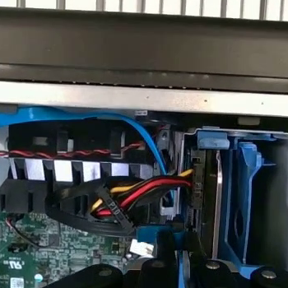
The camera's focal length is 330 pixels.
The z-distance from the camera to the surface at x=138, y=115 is 19.5 cm.
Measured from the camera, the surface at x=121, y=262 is 32.2 cm away.
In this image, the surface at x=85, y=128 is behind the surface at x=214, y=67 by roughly 7.2 cm.
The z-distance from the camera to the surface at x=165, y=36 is 15.6 cm.
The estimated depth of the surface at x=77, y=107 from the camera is 16.2 cm.
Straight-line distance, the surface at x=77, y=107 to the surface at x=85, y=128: 6.7 cm.
